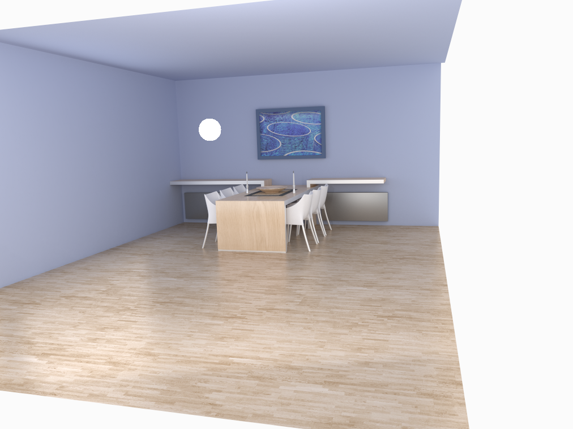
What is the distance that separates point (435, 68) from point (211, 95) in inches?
157

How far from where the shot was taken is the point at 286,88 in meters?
8.90

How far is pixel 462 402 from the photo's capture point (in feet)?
9.53

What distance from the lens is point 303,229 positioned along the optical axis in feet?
22.7

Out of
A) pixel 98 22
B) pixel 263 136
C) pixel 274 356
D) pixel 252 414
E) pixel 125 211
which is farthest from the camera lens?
pixel 263 136

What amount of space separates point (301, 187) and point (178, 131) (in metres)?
2.77

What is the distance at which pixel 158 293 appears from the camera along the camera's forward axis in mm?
5209

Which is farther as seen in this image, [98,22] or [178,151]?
[178,151]

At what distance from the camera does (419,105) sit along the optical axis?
836 cm

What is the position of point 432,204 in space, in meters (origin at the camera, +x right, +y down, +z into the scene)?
(2.49, -0.17, 8.54)

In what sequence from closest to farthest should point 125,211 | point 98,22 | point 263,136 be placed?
point 98,22, point 125,211, point 263,136

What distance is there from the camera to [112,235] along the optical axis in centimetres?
758

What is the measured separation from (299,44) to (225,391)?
4511 millimetres

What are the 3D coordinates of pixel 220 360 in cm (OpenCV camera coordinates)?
(-47, 104, 356)

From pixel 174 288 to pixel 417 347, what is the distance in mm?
2739

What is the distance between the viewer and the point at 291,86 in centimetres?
887

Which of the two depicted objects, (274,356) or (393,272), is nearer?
(274,356)

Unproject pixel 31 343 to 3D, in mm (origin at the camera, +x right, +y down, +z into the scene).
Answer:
(-2014, 1022, 3968)

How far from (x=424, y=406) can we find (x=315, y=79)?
22.4ft

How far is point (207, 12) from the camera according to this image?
4.55 metres

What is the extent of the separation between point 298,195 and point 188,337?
12.7ft

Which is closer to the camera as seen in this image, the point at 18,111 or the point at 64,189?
the point at 18,111

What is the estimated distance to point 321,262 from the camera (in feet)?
20.6
